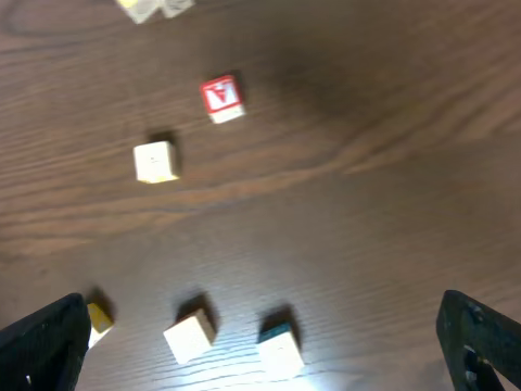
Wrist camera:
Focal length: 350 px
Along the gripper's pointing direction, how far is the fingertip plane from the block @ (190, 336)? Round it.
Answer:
Roughly 15 centimetres ahead of the tips.
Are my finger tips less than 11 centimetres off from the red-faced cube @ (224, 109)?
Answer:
No.
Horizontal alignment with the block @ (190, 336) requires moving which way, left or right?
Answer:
I'm going with left.
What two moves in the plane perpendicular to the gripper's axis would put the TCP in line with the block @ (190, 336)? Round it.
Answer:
Move 6 centimetres to the left and 16 centimetres down.
